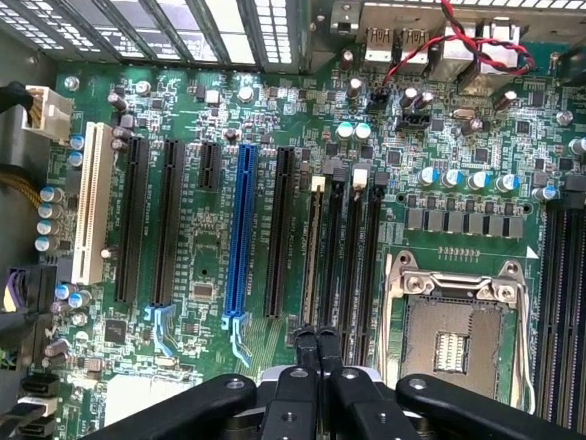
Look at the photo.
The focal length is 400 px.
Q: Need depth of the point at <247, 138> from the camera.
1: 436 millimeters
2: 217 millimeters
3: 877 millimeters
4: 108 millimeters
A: 2
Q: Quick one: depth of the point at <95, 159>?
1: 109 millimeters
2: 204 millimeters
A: 2
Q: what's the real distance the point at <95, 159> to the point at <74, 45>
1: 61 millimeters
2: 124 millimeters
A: 1
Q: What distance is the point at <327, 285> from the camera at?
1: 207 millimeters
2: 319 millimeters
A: 1
